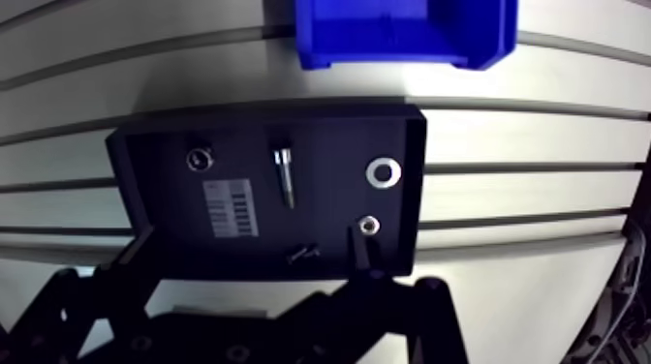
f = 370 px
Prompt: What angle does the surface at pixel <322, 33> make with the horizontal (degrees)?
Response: 64

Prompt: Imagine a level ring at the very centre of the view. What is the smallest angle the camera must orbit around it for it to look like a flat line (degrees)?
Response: 62

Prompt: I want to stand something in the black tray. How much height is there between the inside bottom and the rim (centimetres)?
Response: 2.4

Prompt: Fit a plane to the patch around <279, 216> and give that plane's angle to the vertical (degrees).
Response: 89

